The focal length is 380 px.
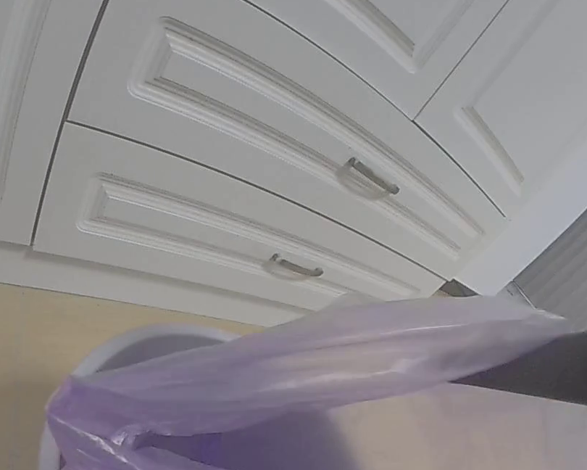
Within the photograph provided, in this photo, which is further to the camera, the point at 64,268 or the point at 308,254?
the point at 308,254

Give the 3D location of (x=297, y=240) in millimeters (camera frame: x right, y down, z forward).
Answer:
(6, 8, 606)

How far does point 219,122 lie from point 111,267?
252mm

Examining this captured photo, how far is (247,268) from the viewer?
606mm

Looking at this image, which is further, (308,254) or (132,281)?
(308,254)

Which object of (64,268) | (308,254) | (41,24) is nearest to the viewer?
(41,24)

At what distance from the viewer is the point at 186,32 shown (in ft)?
1.198

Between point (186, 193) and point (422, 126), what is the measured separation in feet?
1.126

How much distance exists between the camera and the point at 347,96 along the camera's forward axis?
484 mm

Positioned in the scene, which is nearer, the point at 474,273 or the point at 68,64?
the point at 68,64

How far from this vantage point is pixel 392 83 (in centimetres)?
49.8

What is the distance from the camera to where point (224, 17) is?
0.372 m

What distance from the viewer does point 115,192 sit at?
0.434 m

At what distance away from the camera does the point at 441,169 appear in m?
0.624

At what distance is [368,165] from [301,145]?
0.116 metres

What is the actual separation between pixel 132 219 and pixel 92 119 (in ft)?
0.466

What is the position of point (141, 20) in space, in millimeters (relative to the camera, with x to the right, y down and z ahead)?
(-130, -215, 339)

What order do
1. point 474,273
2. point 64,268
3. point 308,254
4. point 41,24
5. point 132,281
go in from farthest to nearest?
point 474,273, point 308,254, point 132,281, point 64,268, point 41,24

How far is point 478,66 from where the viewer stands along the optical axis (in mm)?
529

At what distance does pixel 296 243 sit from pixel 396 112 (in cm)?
23.9

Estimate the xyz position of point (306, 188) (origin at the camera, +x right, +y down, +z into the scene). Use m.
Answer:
(0.019, -0.065, 0.547)

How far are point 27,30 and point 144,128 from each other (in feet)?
0.517

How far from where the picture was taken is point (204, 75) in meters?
0.399
